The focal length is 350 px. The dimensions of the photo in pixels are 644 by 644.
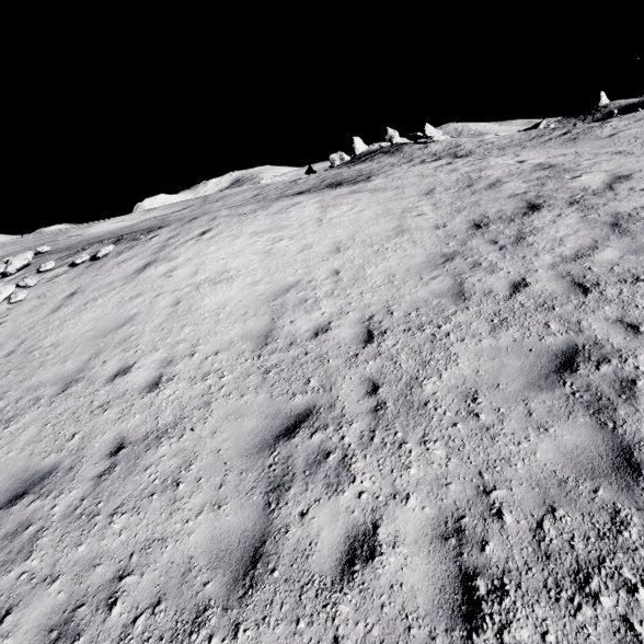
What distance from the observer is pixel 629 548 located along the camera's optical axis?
308 cm

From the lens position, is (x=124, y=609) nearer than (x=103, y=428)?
Yes

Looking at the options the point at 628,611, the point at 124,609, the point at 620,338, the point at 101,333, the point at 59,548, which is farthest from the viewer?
the point at 101,333

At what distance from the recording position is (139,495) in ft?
15.5

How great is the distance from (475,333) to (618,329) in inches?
81.2

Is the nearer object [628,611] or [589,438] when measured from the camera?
[628,611]

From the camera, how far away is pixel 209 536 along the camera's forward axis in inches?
159

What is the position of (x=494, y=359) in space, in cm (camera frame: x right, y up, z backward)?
(270, -59, -543)

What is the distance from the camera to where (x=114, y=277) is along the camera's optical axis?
36.3ft

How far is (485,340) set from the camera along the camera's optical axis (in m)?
5.85

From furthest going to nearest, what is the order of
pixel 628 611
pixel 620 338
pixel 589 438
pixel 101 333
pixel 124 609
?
1. pixel 101 333
2. pixel 620 338
3. pixel 589 438
4. pixel 124 609
5. pixel 628 611

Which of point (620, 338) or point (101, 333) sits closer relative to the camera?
point (620, 338)

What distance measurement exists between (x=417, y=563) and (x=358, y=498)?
89 cm

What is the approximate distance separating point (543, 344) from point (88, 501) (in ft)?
23.2

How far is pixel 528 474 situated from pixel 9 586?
6.08 meters

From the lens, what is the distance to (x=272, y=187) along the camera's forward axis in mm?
29853

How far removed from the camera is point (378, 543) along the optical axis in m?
3.60

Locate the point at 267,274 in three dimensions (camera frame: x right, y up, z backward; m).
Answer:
(-1.46, 1.28, -9.50)

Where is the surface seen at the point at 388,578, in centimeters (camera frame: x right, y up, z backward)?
(64, -246, -333)

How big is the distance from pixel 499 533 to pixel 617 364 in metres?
3.14

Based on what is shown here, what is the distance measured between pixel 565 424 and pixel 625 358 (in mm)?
1635

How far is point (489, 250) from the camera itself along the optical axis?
8.62 m

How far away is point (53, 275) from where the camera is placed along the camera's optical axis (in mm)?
12578
